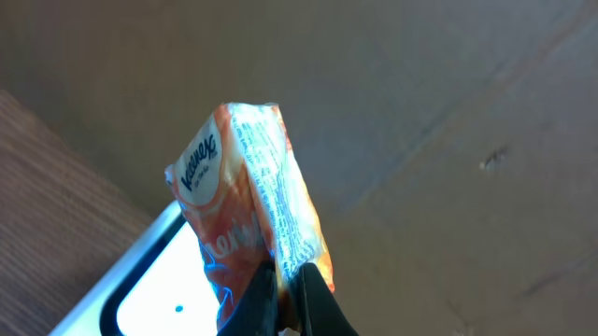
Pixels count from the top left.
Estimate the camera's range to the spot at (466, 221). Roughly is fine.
9 inches
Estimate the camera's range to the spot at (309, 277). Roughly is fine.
3 inches
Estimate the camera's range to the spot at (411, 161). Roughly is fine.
8 inches
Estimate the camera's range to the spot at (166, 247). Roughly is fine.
6 inches
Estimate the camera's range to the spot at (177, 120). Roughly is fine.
10 inches
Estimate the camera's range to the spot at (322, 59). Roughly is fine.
8 inches
